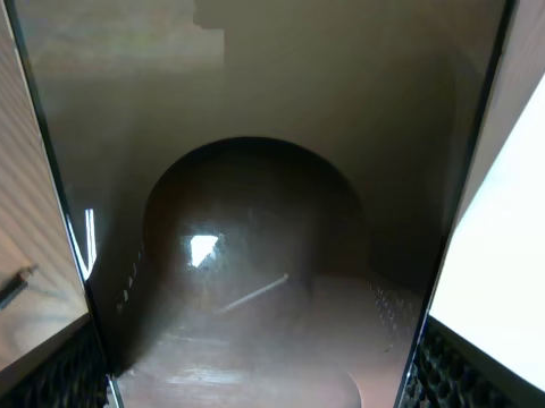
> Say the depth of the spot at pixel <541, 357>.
61 cm.
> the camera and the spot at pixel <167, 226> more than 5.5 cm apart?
Yes.
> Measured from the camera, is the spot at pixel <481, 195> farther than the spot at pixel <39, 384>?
Yes.
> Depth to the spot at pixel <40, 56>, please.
6 cm.
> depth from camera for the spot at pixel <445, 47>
6 cm.
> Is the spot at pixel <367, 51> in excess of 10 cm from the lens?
No.
